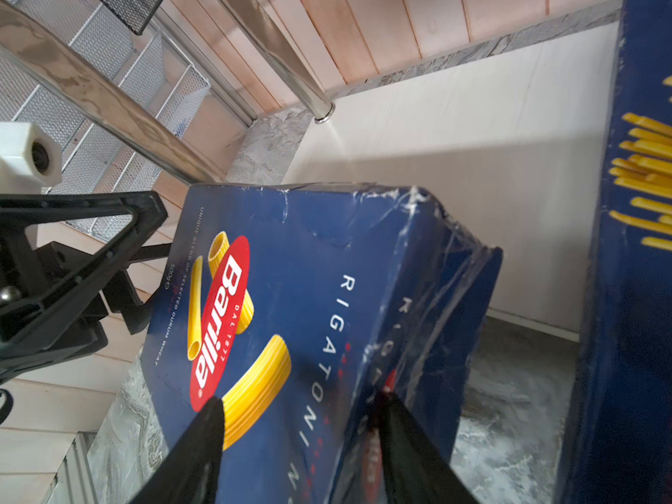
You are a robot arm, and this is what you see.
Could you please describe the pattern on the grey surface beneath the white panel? It has a marble-like pattern of swirling lighter and darker grey veins.
Estimate depth: the spot at <150, 33>. Give it in cm. Return JSON. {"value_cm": 49.5}
how far behind the spot at <415, 243>, depth-wise, is the spot at <297, 67> in cm? Return JSON. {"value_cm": 23.7}
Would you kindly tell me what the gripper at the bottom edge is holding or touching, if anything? The gripper's dark fingers are on either side of the edge of a blue Barilla rigatoni box, and appear to be gripping it.
Quick sanity check: the spot at <334, 388> more than 20 centimeters out from the camera? Return JSON. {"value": false}
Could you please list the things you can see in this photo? There are dark blue boxes, black gripper parts, a white device with a round dark opening, metal poles, mesh shelving or baskets, a white panel and a paneled wall.
Estimate depth: the box at <295, 306>. Give it in cm. Return JSON. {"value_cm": 10.2}
